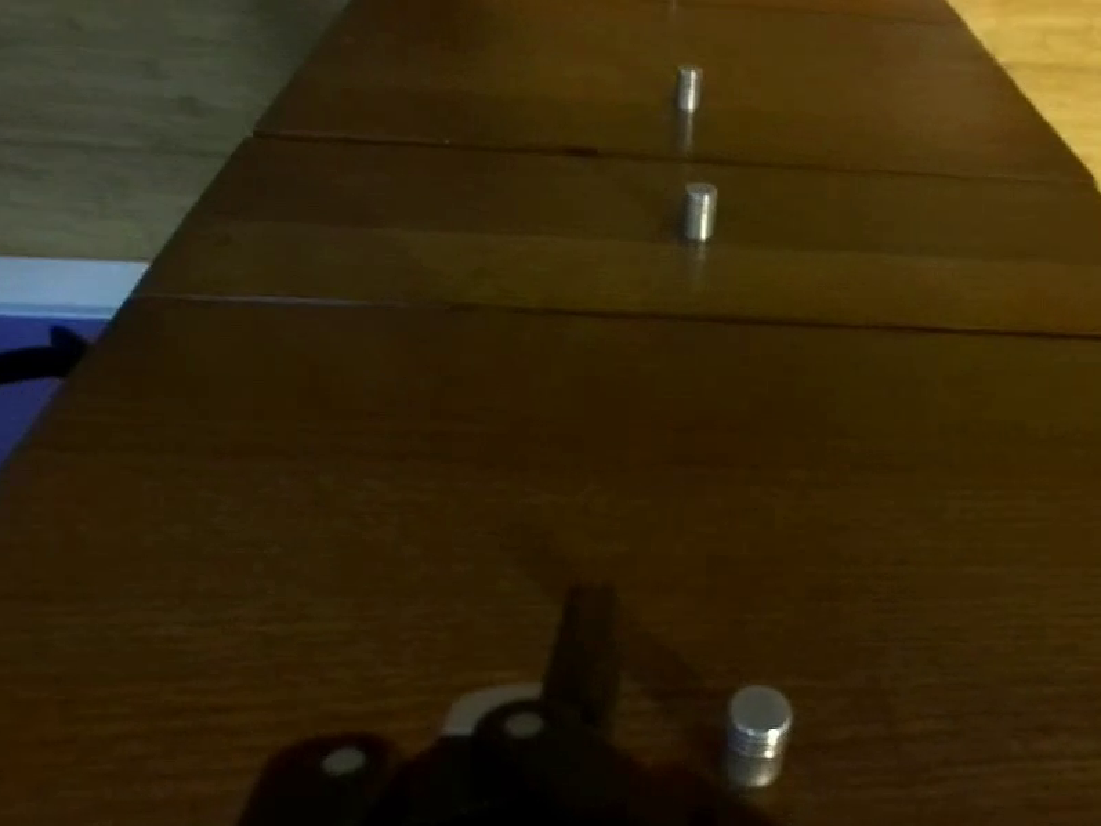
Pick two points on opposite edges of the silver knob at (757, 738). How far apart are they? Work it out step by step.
Physical size ≈ 2.0 cm
Edge pixels: (753, 792), (761, 686)
Size in the image = √((761 − 753)² + (792 − 686)²) = 106 px
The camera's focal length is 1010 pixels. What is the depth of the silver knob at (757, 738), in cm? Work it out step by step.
Depth = focal length × physical size / size in the image = 1010 × 2.0 / 106 = 19.1 cm
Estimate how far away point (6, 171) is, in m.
1.04
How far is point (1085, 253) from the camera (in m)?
0.38
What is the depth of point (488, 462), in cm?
26.0
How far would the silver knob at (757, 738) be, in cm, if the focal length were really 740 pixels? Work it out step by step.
Depth = focal length × physical size / size in the image = 740 × 2.0 / 106 = 14.0 cm
